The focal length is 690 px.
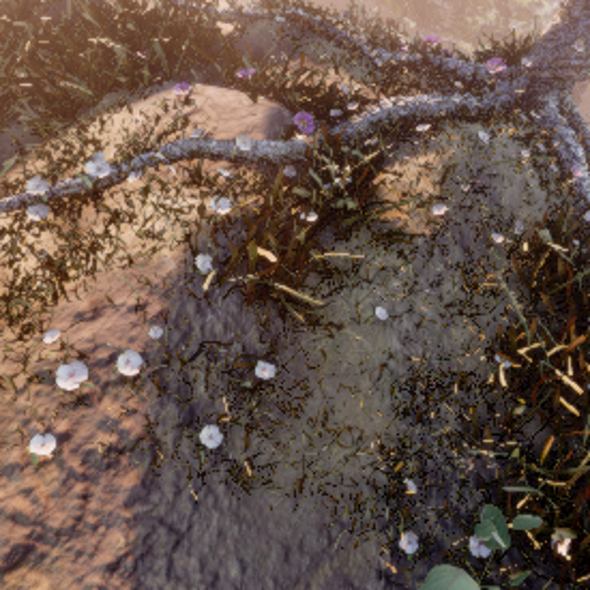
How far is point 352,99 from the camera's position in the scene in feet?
38.4

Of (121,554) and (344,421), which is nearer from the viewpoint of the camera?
(121,554)

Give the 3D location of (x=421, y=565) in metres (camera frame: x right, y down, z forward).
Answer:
(1.42, 2.78, 7.87)

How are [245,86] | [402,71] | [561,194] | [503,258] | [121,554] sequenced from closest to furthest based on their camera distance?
[121,554]
[503,258]
[561,194]
[245,86]
[402,71]

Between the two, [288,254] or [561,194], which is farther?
[561,194]

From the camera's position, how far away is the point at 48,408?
7.61 meters

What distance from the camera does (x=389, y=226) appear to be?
10.2 m

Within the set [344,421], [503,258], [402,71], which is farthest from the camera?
[402,71]

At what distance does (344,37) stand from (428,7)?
32387 millimetres

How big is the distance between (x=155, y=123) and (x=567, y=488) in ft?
25.6

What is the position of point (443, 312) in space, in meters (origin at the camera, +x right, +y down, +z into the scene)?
(2.09, 0.22, 9.62)

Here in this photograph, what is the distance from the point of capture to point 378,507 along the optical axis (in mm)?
8064

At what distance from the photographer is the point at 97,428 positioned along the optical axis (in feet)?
25.1

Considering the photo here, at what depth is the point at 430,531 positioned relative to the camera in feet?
26.3

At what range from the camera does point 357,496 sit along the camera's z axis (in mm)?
7953

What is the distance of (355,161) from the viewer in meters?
10.9

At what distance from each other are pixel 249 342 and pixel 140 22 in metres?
8.36

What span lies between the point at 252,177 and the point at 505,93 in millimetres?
6303

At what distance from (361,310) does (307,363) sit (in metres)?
1.01

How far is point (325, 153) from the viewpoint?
11.3 metres

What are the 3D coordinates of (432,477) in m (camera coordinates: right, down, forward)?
(1.65, 2.05, 8.36)

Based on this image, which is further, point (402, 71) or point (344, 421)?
point (402, 71)

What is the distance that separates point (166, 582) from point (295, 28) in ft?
36.1
